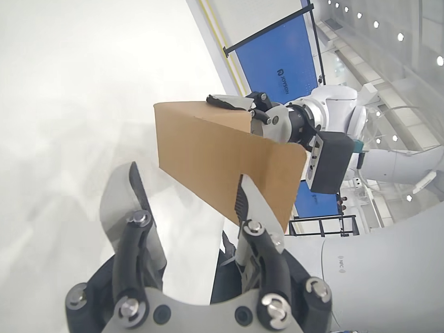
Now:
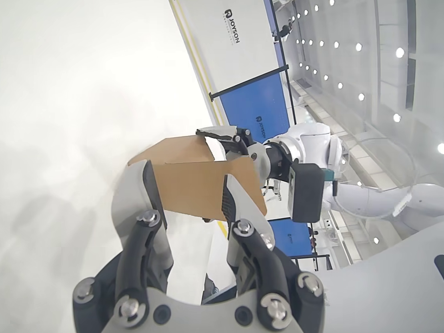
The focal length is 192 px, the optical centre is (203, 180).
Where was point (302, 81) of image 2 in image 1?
[332, 21]
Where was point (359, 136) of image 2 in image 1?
[397, 84]
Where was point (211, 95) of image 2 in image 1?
[225, 49]
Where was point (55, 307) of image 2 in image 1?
[72, 287]
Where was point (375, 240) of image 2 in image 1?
[408, 198]
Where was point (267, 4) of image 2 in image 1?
out of view
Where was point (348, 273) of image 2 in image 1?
[368, 240]
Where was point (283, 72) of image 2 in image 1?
[307, 13]
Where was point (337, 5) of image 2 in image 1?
out of view
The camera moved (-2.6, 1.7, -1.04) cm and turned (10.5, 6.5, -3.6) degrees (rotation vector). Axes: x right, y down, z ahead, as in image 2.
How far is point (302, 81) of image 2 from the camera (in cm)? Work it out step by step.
In image 1: (332, 21)
Lens distortion: too large to triangulate
Depth ≈ 655.3 cm
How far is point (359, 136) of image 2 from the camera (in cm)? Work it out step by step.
In image 1: (397, 84)
Lens distortion: too large to triangulate
Depth ≈ 553.2 cm
